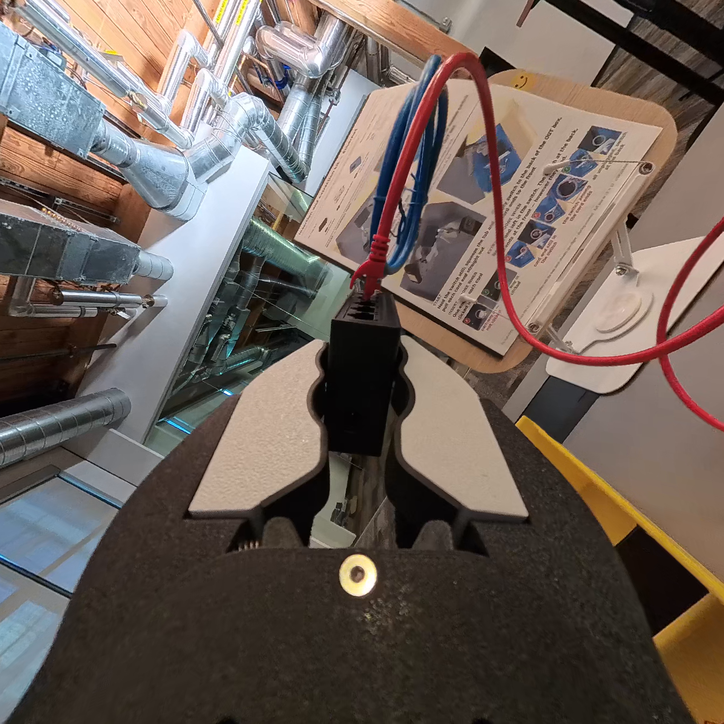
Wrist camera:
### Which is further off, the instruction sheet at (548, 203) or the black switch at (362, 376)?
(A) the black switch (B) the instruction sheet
(B) the instruction sheet

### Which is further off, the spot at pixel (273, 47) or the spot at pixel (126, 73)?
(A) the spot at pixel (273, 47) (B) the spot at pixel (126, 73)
(A) the spot at pixel (273, 47)

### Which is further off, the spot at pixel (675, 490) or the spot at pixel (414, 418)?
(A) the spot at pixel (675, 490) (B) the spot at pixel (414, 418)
(A) the spot at pixel (675, 490)

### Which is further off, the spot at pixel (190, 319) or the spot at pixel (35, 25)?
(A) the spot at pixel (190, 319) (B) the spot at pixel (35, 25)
(A) the spot at pixel (190, 319)

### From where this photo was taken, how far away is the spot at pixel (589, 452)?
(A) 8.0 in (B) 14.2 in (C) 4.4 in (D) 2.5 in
(B) 14.2 in

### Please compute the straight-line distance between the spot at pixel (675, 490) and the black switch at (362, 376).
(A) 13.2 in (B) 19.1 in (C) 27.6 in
(A) 13.2 in

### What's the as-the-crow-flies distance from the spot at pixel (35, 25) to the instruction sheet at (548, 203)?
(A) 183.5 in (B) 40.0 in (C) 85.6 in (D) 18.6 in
(C) 85.6 in

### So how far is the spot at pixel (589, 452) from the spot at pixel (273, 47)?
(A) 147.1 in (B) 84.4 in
(A) 147.1 in

